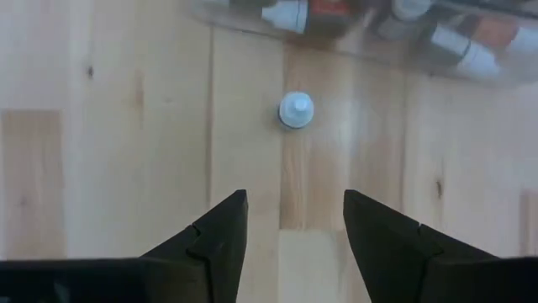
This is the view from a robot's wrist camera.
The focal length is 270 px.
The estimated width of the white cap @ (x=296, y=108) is 1.8 centimeters.
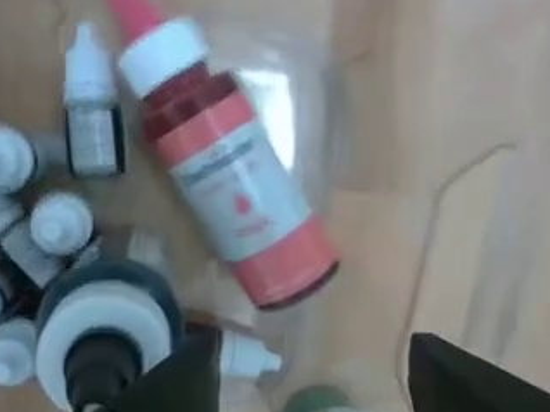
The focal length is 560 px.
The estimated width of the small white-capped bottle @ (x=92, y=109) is 1.7 centimeters.
